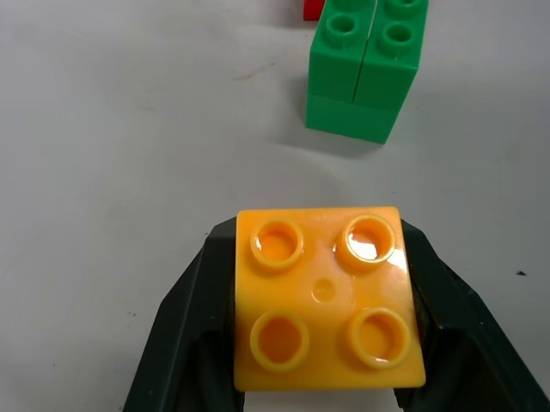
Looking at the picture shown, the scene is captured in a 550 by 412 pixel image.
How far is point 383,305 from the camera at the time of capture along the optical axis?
6.6cm

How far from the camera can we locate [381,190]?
0.380 ft

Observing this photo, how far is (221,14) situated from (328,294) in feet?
0.473

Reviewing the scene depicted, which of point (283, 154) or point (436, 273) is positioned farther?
point (283, 154)

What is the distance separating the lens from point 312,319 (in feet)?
0.211

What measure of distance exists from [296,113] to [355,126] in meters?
0.024

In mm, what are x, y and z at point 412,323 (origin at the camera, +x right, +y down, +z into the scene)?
(26, 22, 65)

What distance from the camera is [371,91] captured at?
0.339 ft

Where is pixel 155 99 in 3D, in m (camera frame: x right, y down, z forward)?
(-0.049, -0.044, 0.137)

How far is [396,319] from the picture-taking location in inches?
2.43

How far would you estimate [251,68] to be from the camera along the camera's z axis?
142mm

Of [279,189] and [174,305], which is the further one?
[279,189]

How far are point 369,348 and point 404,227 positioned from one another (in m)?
0.036

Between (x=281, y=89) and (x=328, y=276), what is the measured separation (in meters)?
0.092

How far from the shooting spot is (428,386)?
6.5 centimetres

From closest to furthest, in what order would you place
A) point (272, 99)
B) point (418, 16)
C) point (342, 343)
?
point (342, 343)
point (418, 16)
point (272, 99)

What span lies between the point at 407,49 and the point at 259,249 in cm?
7.0

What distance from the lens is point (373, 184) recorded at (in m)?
0.117

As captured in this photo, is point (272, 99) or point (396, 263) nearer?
point (396, 263)

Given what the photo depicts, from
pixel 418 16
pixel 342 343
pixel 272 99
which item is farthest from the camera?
pixel 272 99

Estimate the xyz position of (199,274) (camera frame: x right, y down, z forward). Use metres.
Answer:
(-0.016, 0.014, 0.071)

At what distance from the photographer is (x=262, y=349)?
0.062 meters
